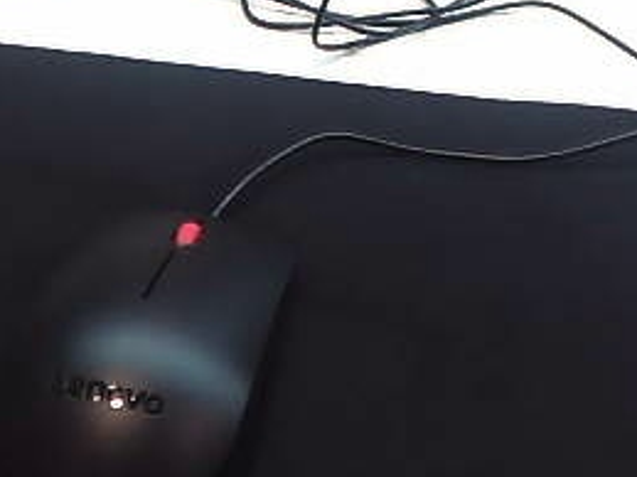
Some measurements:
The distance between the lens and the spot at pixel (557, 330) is 31.9 cm.
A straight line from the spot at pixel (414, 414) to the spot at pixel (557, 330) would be 5.3 cm long.
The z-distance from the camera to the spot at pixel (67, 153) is 36.1 cm.
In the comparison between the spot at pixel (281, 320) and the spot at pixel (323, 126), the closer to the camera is the spot at pixel (281, 320).
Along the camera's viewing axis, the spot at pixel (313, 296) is 31.9 cm out.
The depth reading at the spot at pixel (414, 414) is 29.1 cm.
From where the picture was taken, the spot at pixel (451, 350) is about 30.9 cm away.
